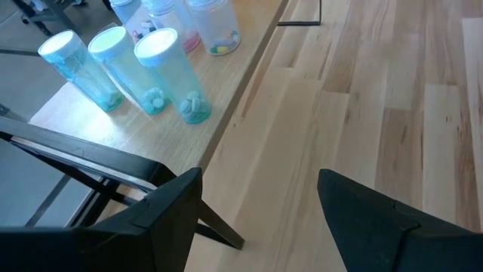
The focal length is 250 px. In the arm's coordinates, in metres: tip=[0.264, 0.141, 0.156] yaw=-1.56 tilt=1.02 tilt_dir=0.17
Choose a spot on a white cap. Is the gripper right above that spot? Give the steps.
White cap: at (155, 46)
Going straight down, the gripper lands at: (299, 258)
Error right in the image ≈ -0.048 m
Error up in the image ≈ 0.068 m
Image right, in the arm's axes = (cos(yaw), sin(yaw)) = (cos(-1.56), sin(-1.56)) = (0.011, -1.000)
Image up, in the arm's axes = (-sin(yaw), cos(yaw)) = (1.000, 0.011)
Move = error right * image right + error up * image up = -0.048 * (0.011, -1.000) + 0.068 * (1.000, 0.011) = (0.067, 0.049) m
New position = tip + move = (0.264, 0.141) + (0.067, 0.049) = (0.331, 0.190) m
Distance to move = sqrt(0.067^2 + 0.049^2) = 0.083 m
Lined up (within 0.02 m)? 0.083 >= 0.02, so no
